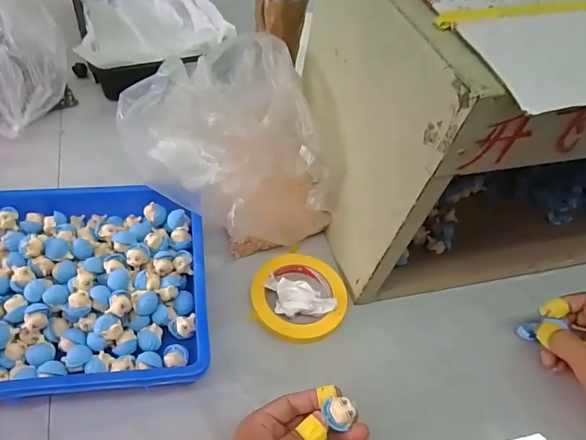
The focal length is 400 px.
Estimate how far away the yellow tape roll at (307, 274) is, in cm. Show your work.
Opposite edges: (249, 295), (348, 295)
Physical size ≈ 11.7 cm
Size in pixels = 348 − 249 = 99 px
Distance from the camera = focal length × physical size ÷ size in pixels = 400 × 11.7 ÷ 99 = 47.3 cm
